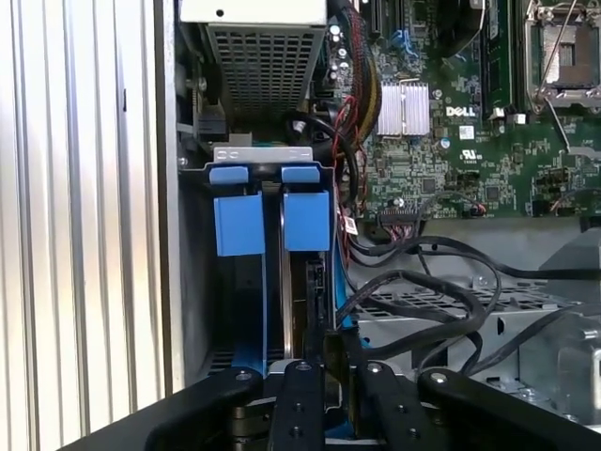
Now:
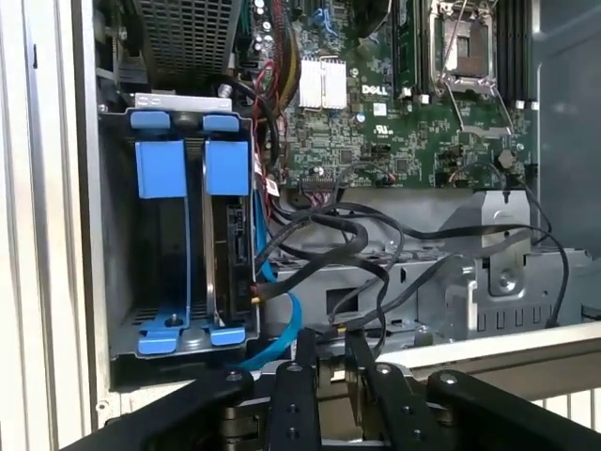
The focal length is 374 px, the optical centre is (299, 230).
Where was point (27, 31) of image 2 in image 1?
[119, 76]
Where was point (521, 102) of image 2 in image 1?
out of view
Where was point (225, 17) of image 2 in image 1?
[305, 57]
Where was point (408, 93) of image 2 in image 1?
[501, 113]
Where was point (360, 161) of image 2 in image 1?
[444, 190]
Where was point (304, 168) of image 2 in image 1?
[383, 200]
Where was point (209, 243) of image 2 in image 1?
[287, 300]
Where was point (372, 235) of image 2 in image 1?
[458, 272]
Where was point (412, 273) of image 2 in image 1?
[512, 325]
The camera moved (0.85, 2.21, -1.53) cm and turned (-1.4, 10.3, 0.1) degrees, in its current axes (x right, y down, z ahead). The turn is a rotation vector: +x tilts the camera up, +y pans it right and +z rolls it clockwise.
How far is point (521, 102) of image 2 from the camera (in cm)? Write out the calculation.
In image 1: out of view, so can't triangulate
Depth by eye ≈ 38.0 cm
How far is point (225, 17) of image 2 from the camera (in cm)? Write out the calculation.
In image 1: (305, 57)
Lens distortion: small
With the camera's turn undone = (305, 57) rotated by (1.4, -10.3, -0.1) degrees = (237, 43)
Shift in y = 43 - 17 = 26 px
Pixels from centre = 43 - 230 = -187 px
Depth = (focal length × move down - pixels from centre × move ahead) / shift = (374 × 2.21 - (-187) × (-1.53)) / 26 = (826.54 - 286.11) / 26 = 540.43 / 26 = 20.8 cm
